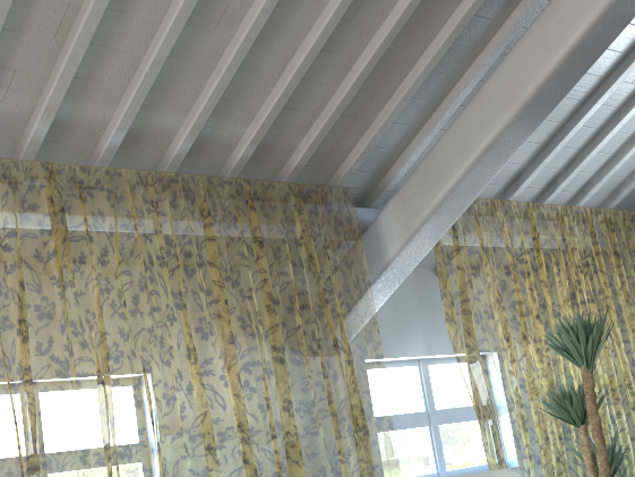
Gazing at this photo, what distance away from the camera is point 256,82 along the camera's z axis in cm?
540

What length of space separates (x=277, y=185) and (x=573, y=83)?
562 cm

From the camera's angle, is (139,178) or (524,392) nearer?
(139,178)

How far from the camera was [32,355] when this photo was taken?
32.4 feet

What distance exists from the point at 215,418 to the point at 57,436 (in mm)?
1631

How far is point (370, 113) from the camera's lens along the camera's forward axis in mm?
6064

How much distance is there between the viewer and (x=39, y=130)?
4.86 m

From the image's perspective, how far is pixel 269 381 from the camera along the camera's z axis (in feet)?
32.2

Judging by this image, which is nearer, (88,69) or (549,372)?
(88,69)

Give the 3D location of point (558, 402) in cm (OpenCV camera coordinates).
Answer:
(135, 92, 568)

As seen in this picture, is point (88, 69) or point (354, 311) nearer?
point (88, 69)

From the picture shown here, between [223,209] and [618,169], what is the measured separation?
4.39 m

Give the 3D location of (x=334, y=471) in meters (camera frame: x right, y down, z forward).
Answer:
(0.18, 2.51, 10.74)

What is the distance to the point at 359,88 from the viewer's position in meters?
5.84

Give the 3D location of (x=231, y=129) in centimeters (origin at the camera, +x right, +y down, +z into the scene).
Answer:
(-48, -60, 560)

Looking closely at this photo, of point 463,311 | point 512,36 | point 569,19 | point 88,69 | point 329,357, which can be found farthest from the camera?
point 463,311

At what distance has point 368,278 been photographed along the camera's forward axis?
11.2 m

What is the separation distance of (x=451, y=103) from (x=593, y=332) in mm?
1654

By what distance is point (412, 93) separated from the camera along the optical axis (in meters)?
5.99

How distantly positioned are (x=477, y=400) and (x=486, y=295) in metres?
5.18

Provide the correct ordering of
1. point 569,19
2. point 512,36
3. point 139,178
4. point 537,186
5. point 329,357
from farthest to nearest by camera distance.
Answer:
point 329,357 > point 139,178 > point 537,186 > point 512,36 > point 569,19

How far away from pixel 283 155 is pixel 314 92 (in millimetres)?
491

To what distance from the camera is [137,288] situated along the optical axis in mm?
10442
